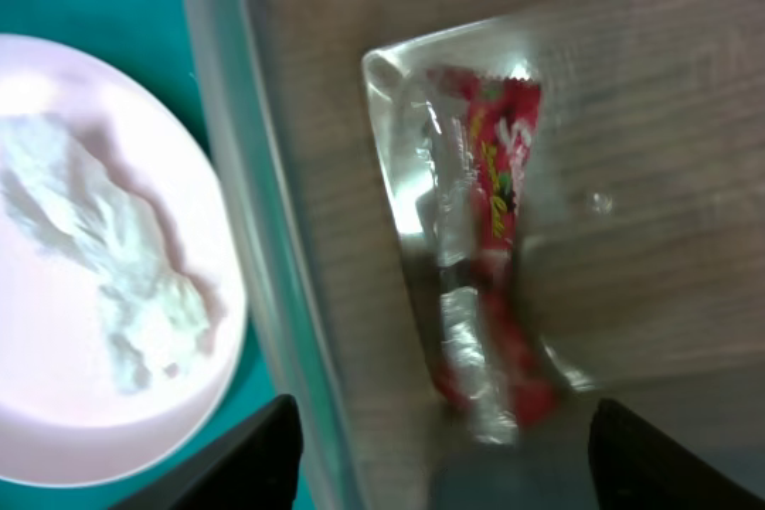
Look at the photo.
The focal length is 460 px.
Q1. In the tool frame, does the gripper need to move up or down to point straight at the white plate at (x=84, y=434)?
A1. Go down.

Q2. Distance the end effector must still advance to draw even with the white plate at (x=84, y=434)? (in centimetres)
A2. Around 8.6 centimetres forward.

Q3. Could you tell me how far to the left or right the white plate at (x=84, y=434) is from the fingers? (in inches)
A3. Approximately 6.7 inches to the left.

